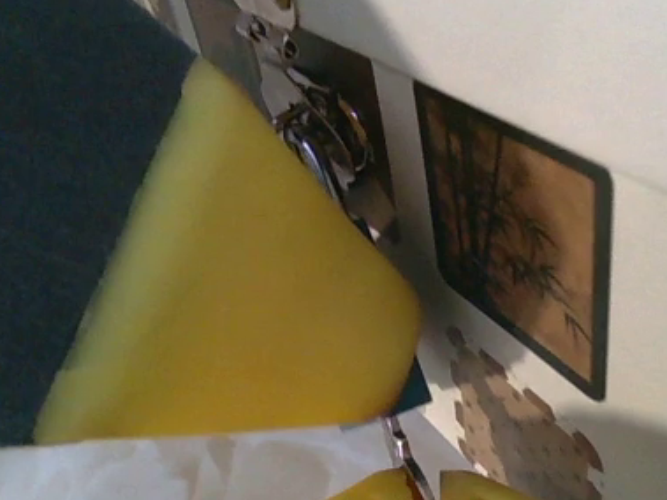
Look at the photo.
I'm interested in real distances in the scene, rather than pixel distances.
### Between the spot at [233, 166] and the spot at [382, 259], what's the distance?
about 0.9 inches

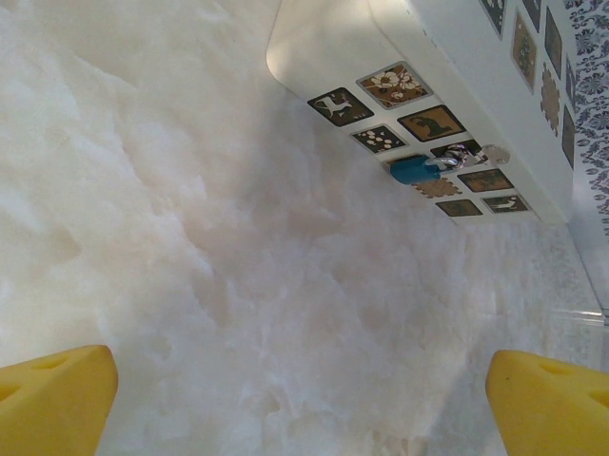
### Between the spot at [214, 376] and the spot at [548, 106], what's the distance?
about 10.5 inches

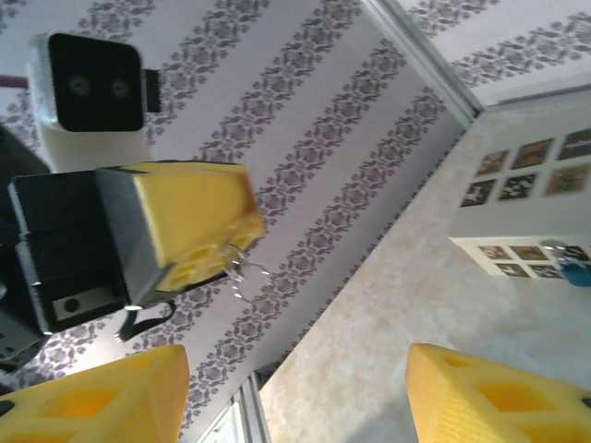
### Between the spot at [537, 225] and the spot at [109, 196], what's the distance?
about 14.4 inches

